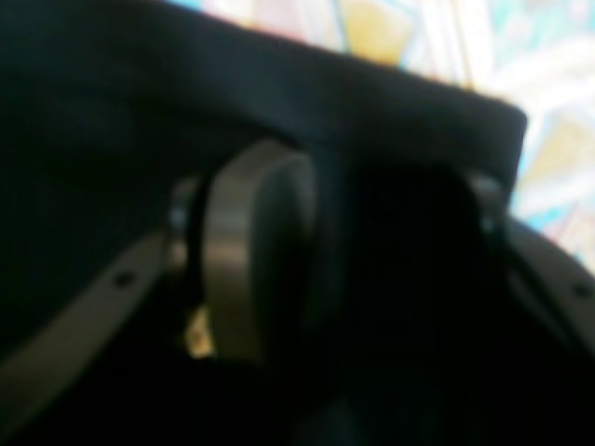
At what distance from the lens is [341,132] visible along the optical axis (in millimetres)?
103

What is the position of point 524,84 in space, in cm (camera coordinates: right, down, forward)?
(4.7, -2.8, 11.2)

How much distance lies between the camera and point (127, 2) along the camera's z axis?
0.341 ft

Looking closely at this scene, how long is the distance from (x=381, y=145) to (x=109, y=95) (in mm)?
49

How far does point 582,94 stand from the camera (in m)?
0.113

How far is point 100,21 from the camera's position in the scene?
10.0 centimetres

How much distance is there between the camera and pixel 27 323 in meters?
0.110

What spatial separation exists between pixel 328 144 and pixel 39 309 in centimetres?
6.2

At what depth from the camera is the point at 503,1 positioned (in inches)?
4.30

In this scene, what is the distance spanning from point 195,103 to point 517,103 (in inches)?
2.52

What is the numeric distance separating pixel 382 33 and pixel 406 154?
2.6 cm

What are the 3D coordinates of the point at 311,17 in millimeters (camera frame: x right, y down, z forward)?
(3, -40, 110)

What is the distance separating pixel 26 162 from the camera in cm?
10.6

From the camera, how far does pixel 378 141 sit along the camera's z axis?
0.103 metres

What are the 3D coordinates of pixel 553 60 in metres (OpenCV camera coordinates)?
(0.052, -0.033, 0.112)

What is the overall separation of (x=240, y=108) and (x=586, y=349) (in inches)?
2.71

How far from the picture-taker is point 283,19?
0.360ft
